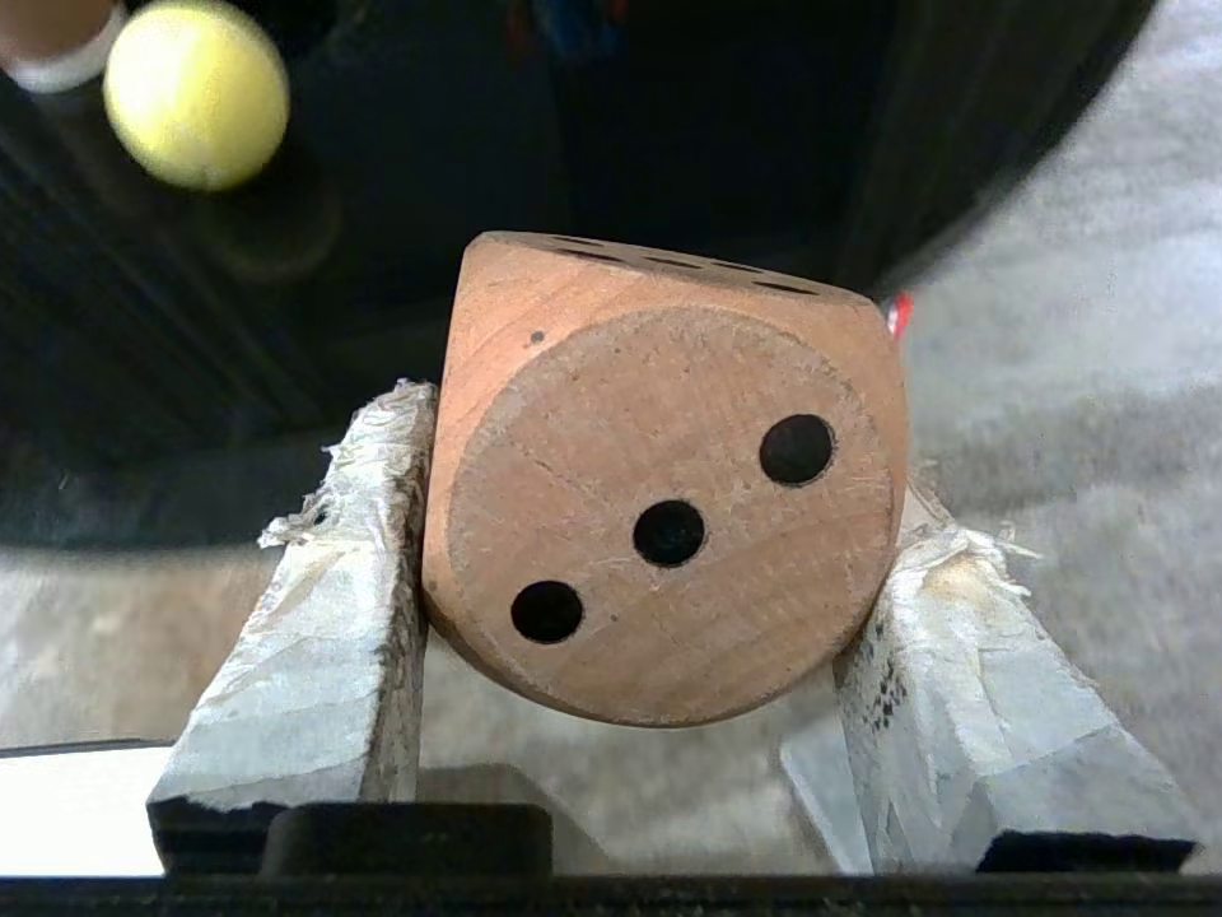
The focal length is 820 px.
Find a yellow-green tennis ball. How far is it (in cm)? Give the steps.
Location: (194, 65)
Endpoints: (105, 94), (288, 94)
Size in pixels = 288 - 105 = 183 px
Real size ≈ 6.7 cm
Depth = focal length * real size / size in pixels = 820 * 6.7 / 183 = 30.0 cm
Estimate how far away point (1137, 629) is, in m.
0.620
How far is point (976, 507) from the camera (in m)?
0.674
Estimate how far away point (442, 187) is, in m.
0.333
